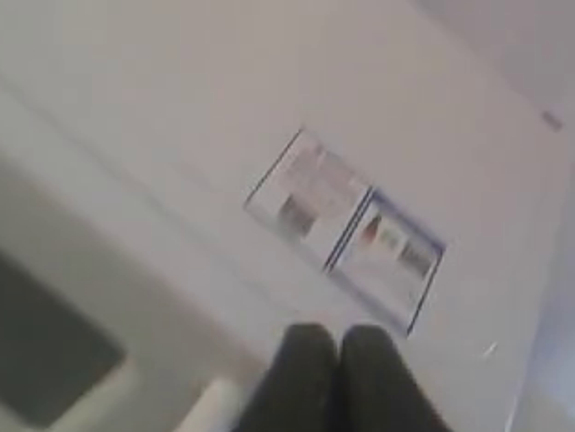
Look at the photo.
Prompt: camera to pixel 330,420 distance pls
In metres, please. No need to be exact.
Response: 0.10

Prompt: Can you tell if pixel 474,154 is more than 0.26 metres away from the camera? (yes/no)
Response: yes

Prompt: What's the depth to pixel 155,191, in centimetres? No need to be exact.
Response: 37

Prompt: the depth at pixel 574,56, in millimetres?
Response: 678

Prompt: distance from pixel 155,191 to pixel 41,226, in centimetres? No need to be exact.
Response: 5

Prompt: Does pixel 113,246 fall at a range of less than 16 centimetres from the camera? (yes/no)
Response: no

